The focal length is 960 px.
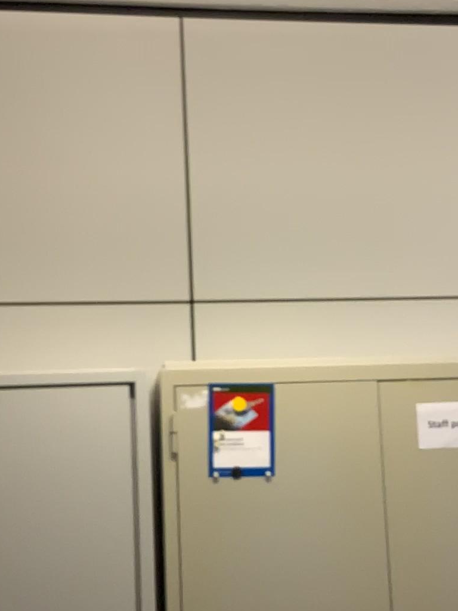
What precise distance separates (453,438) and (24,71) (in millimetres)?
1549

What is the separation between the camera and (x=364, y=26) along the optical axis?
9.42ft

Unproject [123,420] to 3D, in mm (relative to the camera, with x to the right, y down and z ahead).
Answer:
(-230, 249, 2083)

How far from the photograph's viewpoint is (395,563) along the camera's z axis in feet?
6.91

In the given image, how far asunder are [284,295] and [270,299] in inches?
1.6

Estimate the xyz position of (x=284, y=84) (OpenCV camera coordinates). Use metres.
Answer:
(0.16, -0.64, 2.82)

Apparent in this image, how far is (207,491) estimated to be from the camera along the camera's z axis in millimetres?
2093

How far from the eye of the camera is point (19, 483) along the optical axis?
203cm

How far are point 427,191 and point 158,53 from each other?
2.85 feet

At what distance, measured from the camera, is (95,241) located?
105 inches

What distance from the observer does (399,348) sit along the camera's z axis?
8.61 ft

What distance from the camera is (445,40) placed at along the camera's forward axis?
290 cm

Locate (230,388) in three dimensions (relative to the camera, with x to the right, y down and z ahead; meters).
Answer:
(0.00, 0.19, 2.14)

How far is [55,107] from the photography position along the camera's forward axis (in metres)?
2.73

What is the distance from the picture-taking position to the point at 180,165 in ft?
9.00
